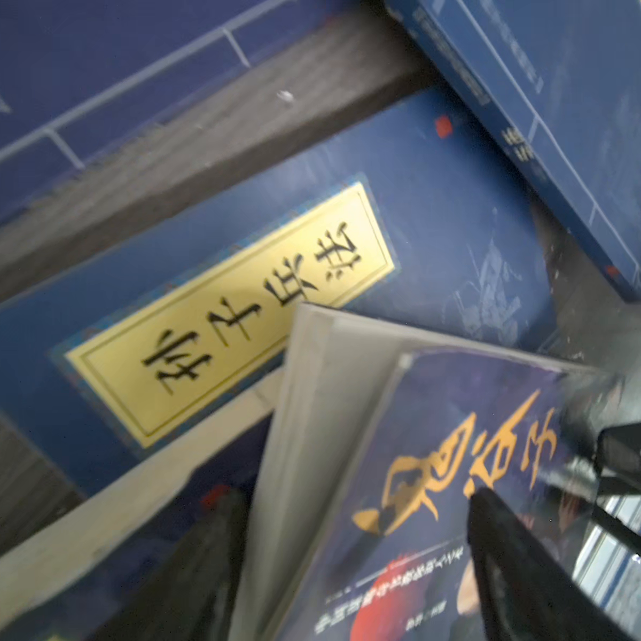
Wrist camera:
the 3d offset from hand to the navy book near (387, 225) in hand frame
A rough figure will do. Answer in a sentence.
The end effector reaches the navy book near (387, 225) with its fingertips after moving 1 centimetre to the right, 6 centimetres up and 6 centimetres forward.
